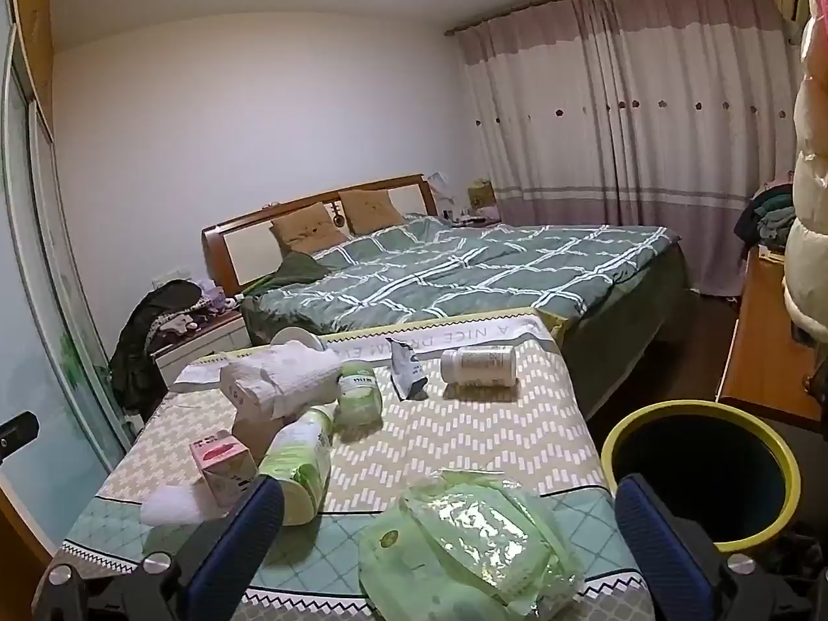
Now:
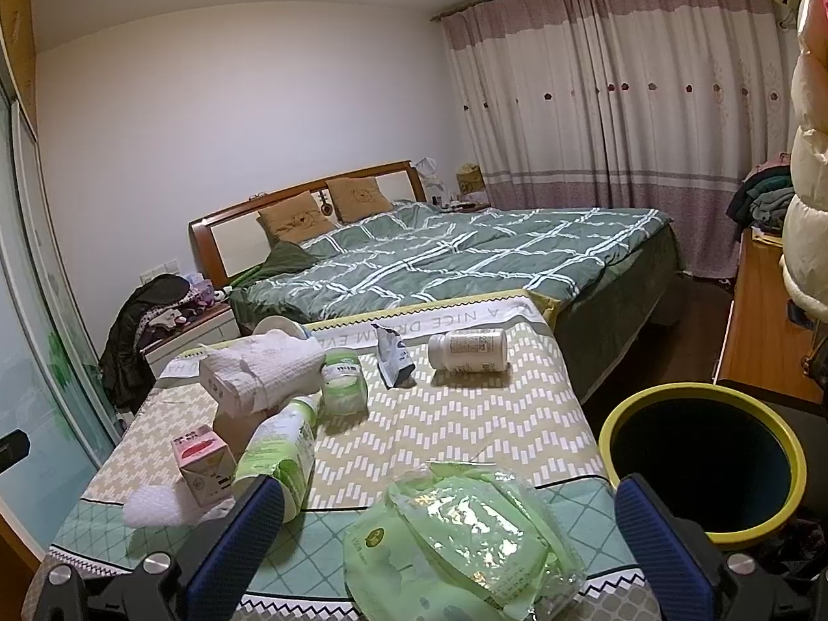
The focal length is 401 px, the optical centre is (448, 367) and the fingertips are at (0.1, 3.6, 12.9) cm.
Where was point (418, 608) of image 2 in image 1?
[429, 604]
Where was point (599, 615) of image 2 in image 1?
[596, 614]
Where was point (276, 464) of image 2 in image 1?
[296, 468]
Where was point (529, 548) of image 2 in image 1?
[533, 550]
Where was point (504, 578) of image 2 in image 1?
[509, 576]
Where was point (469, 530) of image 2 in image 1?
[478, 533]
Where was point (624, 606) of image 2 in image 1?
[619, 606]
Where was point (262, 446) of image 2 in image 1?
[282, 451]
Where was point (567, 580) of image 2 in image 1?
[567, 581]
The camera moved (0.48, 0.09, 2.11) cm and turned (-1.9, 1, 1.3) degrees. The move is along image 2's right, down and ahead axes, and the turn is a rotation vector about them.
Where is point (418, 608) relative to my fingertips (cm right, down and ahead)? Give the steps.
In image 1: (429, 604)
Lens distortion: significant, but it mostly cancels in the depth
Without the rotation = (429, 604) rotated by (1.9, -1, -1.3) degrees = (428, 587)
Shift in y = 587 − 608 = -21 px
Pixels from centre = 587 − 367 = 220 px
Depth = (focal length × move down − pixels from centre × move ahead) / shift = (401 × 0.09 − 220 × 2.11) / (-21) = (36.09 − 464.2) / (-21) = -428.11 / (-21) = 20.4 cm
Right of the camera ≈ -1.7 cm
Down from the camera ≈ 14.2 cm
Offset = (right, down, depth) − fingertips = (-1.7, 14.2, 20.4) − (0.1, 3.6, 12.9) = (-1.8, 10.6, 7.5) cm
Would closing now pinch that exact spot? no
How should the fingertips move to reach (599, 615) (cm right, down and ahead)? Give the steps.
In image 1: (596, 614)
Lens distortion: significant, but it mostly cancels in the depth
Without the rotation = (596, 614) rotated by (1.9, -1, -1.3) degrees = (591, 591)
Shift in y = 591 − 615 = -24 px
Pixels from centre = 591 − 367 = 224 px
Depth = (focal length × move down − pixels from centre × move ahead) / shift = (401 × 0.09 − 224 × 2.11) / (-24) = (36.09 − 472.64) / (-24) = -436.55 / (-24) = 18.2 cm
Right of the camera ≈ 8.5 cm
Down from the camera ≈ 14.0 cm
Offset = (right, down, depth) − fingertips = (8.5, 14.0, 18.2) − (0.1, 3.6, 12.9) = (8.4, 10.4, 5.3) cm
Would closing now pinch that exact spot? no
